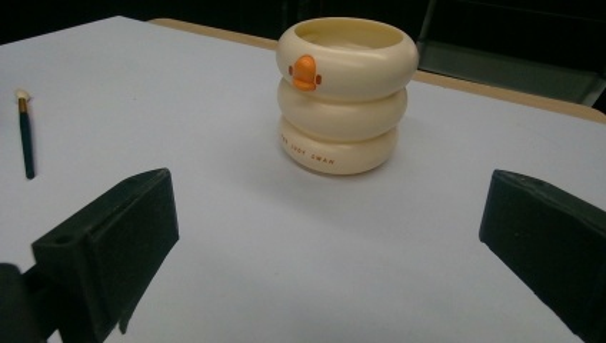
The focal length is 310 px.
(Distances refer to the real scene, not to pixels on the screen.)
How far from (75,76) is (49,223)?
25.9 cm

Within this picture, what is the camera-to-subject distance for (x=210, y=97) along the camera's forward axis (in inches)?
13.93

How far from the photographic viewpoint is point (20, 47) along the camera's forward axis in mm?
447

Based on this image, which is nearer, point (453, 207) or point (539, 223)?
point (539, 223)

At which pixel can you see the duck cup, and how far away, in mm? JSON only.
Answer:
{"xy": [346, 93], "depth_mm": 200}

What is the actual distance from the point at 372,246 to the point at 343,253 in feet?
0.07

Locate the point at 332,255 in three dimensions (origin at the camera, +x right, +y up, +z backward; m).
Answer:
(0.018, -0.053, -0.195)

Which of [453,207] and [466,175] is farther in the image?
[466,175]

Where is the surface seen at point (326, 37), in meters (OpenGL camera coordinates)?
(0.019, 0.109, -0.254)

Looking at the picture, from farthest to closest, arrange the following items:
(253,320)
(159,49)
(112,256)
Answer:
(159,49), (253,320), (112,256)

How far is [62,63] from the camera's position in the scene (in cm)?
41.2

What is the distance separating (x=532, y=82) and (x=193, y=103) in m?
1.62

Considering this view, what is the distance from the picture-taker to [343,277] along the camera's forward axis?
0.18m

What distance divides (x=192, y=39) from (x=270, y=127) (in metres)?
0.30

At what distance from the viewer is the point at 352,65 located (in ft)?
0.63

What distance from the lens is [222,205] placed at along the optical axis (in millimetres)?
225

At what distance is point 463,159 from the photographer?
27.3 cm

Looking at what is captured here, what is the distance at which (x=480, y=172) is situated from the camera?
0.26 metres
